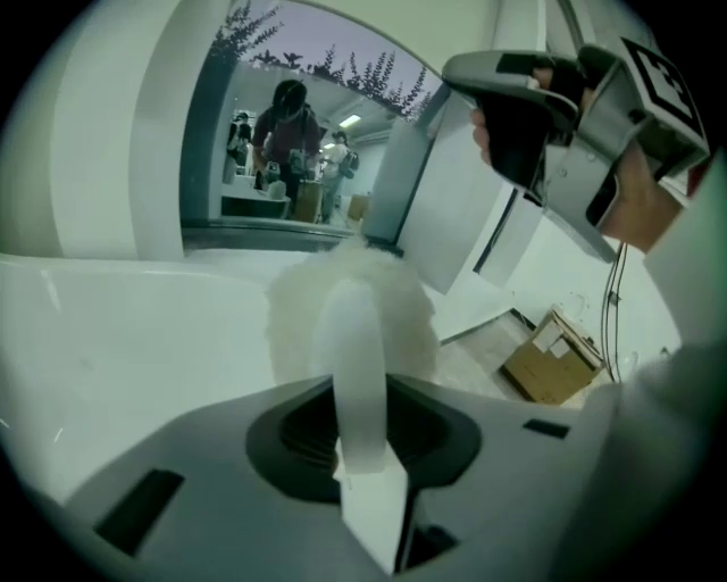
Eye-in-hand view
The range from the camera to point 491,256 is 1070 mm.
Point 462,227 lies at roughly 530 mm from the camera.
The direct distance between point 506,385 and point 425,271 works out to 988 mm.
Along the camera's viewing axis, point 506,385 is 835 mm out.
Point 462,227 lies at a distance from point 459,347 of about 864 mm.
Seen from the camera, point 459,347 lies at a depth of 1054 mm.
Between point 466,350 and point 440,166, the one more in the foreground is point 440,166.
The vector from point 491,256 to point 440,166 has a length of 844 mm.
